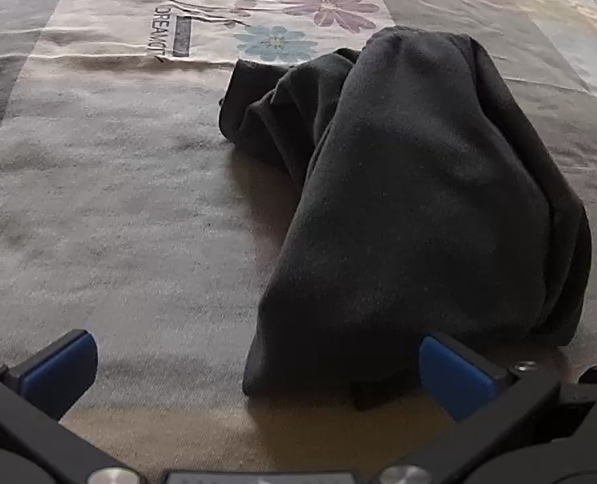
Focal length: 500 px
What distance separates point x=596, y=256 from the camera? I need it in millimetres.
Roughly 328mm.
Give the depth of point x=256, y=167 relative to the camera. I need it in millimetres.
Depth: 312mm.
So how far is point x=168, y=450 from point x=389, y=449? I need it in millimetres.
Close to 104mm.
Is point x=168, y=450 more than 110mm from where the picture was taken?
Yep.
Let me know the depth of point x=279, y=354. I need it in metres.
Point x=279, y=354 sits about 0.204m away.
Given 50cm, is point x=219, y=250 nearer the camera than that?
Yep.
